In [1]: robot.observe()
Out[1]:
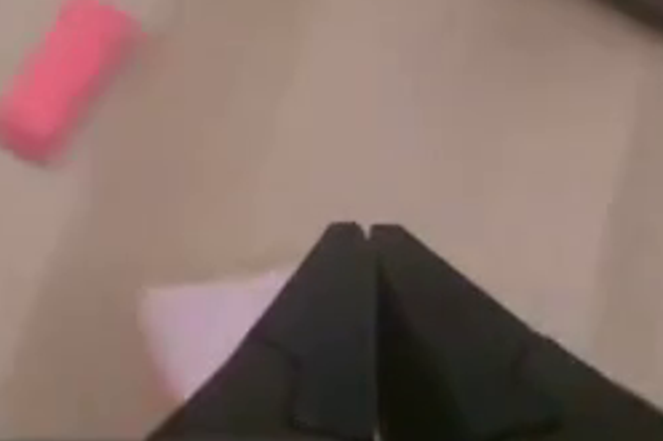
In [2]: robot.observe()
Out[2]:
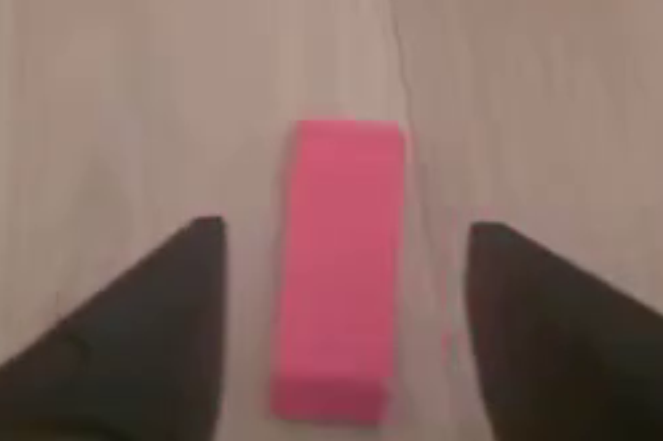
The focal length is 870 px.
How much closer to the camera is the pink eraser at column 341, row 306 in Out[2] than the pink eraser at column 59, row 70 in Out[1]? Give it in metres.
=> 0.103 m
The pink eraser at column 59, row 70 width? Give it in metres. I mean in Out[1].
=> 0.023 m
